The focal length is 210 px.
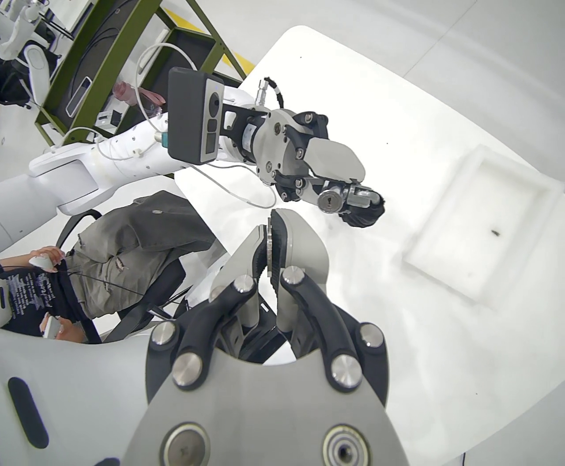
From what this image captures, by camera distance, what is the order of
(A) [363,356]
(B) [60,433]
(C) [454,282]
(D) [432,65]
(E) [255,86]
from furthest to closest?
(D) [432,65]
(E) [255,86]
(C) [454,282]
(B) [60,433]
(A) [363,356]

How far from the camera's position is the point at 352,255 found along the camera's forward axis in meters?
0.47

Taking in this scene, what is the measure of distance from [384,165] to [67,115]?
1052mm

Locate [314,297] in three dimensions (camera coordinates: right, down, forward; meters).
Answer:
(0.016, 0.027, 0.077)

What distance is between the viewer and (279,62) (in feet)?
1.88

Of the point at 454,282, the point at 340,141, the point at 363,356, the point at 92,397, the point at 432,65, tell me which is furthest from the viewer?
the point at 432,65

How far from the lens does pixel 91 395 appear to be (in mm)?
222

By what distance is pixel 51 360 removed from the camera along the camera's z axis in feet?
0.71

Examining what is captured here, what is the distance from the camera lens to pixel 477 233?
370 mm

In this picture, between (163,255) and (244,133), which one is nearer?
(244,133)

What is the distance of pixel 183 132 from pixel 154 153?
0.16 m

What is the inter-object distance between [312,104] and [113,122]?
75.09 inches

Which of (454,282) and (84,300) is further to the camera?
(84,300)

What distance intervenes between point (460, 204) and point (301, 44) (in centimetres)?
56.2

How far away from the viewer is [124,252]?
785 mm

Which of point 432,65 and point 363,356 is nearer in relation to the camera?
point 363,356

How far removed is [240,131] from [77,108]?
83.6cm

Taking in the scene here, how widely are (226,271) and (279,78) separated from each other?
637 mm

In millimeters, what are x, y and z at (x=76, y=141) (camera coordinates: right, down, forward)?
(-654, -279, 681)

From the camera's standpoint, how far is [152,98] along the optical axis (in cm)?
92.3

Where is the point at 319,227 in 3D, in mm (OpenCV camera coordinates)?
(113, 7, 498)

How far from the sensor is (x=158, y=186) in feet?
5.25

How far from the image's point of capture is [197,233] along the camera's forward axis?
83.1cm
